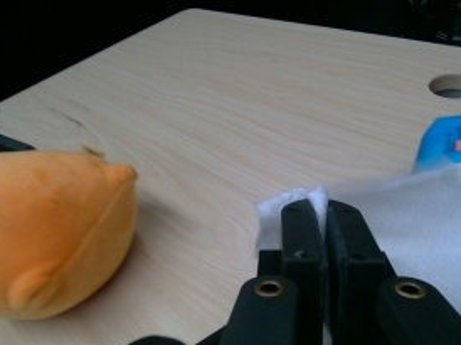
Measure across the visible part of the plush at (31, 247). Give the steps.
Actual span: about 10.2 cm
Opposite edges: (31, 152), (31, 318)
Span in the image = 318 - 152 = 166 px
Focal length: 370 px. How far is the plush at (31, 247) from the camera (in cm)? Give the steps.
Depth = focal length * actual span / span in the image = 370 * 10.2 / 166 = 22.7 cm
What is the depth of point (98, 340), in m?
0.239
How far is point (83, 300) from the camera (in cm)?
26.4
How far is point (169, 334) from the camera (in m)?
0.234
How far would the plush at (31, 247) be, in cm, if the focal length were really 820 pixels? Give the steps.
Depth = focal length * actual span / span in the image = 820 * 10.2 / 166 = 50.4 cm
